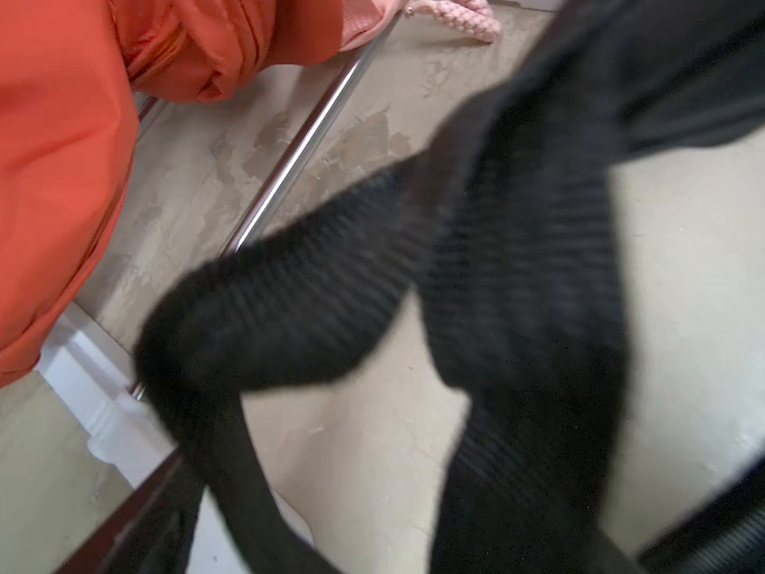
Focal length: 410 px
In the approach direction, what's the distance between the fingertips and the floor bar at (305, 138)?

approx. 24.6 centimetres

is the floor bar at (305, 138) more right than the gripper fingers

no

